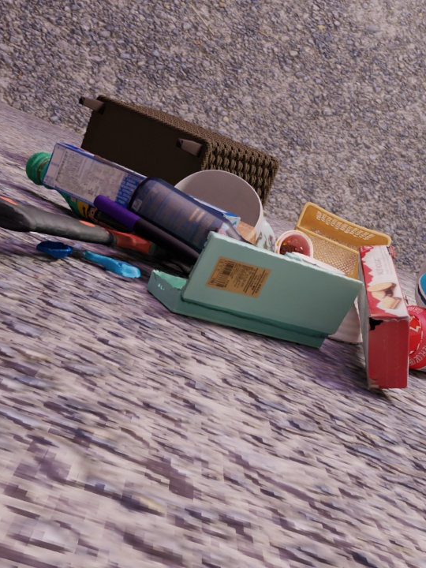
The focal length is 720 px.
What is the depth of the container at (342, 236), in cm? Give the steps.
Endpoints: (302, 208), (389, 245)
Real size: about 18.5 cm
Size in pixels = sqrt((389 - 302)^2 + (245 - 208)^2) = 95 px
Distance = focal length * real size / size in pixels = 720 * 18.5 / 95 = 140.2 cm
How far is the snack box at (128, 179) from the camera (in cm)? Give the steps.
Endpoints: (56, 145), (239, 222)
Real size: about 22.8 cm
Size in pixels = sqrt((239 - 56)^2 + (222 - 145)^2) = 199 px
Distance = focal length * real size / size in pixels = 720 * 22.8 / 199 = 82.5 cm
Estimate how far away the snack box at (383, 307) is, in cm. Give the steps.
Endpoints: (375, 245), (393, 388)
Real size: about 15.7 cm
Size in pixels = sqrt((393 - 375)^2 + (388 - 245)^2) = 144 px
Distance = focal length * real size / size in pixels = 720 * 15.7 / 144 = 78.5 cm
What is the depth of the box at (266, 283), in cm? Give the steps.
Endpoints: (152, 270), (336, 331)
Real size: about 18.9 cm
Size in pixels = sqrt((336 - 152)^2 + (331 - 270)^2) = 194 px
Distance = focal length * real size / size in pixels = 720 * 18.9 / 194 = 70.1 cm
